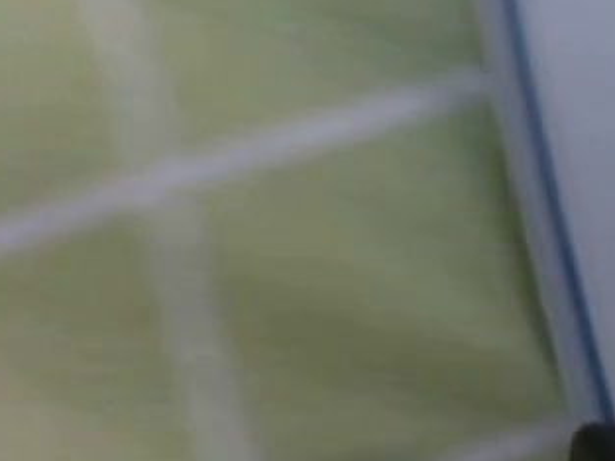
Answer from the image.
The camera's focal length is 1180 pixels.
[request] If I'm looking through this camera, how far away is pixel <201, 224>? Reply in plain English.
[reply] The depth at pixel <201, 224> is 0.133 metres.
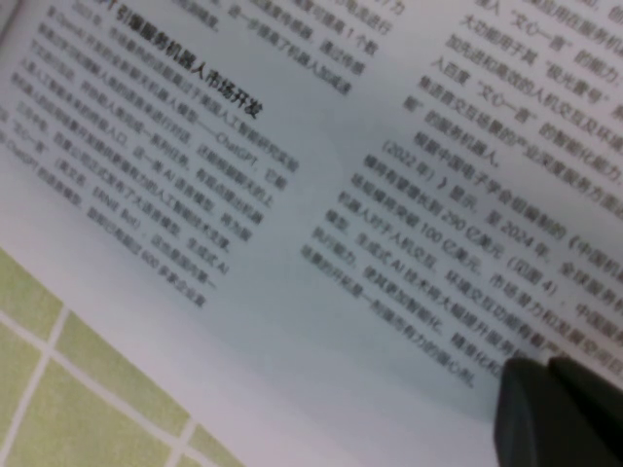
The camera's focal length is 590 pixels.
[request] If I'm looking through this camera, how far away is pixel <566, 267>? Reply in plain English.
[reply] The depth at pixel <566, 267> is 0.122 metres.
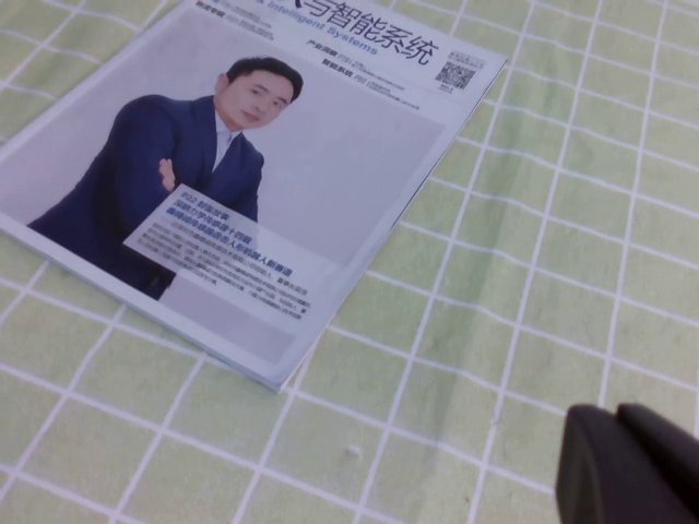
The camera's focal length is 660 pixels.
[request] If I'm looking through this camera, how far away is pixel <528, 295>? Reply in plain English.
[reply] The depth at pixel <528, 295> is 0.366 metres.
